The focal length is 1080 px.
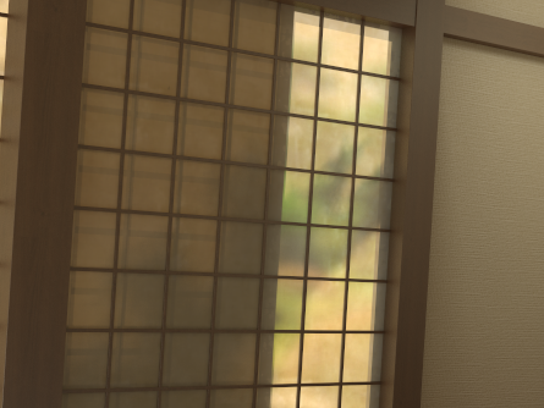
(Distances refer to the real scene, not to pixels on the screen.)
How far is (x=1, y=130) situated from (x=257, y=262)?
52.5 inches

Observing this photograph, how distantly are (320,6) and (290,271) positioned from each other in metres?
1.23

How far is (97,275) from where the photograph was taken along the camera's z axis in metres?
4.42

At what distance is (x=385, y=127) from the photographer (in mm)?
5381

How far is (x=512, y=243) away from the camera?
19.5ft

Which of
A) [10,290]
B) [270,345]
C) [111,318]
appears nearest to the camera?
[10,290]

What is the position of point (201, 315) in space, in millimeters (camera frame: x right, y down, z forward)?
(-312, 491, 4737)

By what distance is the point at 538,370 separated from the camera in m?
6.07

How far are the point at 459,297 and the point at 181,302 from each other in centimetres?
169

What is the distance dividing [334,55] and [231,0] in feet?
2.06

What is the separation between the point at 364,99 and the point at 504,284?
135 cm

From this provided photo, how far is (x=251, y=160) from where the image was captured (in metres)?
4.90

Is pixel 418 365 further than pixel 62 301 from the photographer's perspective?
Yes

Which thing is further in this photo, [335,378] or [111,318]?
[335,378]

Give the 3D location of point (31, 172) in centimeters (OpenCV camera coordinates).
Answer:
(-93, -12, 414)

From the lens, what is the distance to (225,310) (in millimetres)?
4820

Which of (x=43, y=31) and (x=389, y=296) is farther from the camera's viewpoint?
(x=389, y=296)

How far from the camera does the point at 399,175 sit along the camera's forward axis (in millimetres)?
5393

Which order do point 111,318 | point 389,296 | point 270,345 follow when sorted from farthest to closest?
point 389,296 > point 270,345 > point 111,318

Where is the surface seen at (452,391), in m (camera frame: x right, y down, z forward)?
(0.93, 0.97, 5.67)

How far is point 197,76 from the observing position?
4714 mm

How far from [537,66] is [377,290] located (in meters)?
1.62

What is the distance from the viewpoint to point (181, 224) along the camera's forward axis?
4674 millimetres
